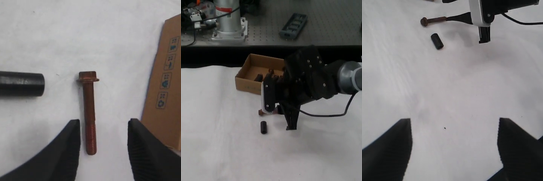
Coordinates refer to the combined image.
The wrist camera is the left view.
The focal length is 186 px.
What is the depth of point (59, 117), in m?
0.16
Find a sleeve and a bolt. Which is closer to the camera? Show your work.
Sleeve: at (16, 83), depth ≈ 13.0 cm
Bolt: at (89, 112), depth ≈ 16.2 cm
Comparison: 13.0 < 16.2
Closer to the camera: sleeve
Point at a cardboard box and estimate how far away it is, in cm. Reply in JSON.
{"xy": [174, 86], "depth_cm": 18.6}
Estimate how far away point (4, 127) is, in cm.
13.5
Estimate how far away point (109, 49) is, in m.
0.19
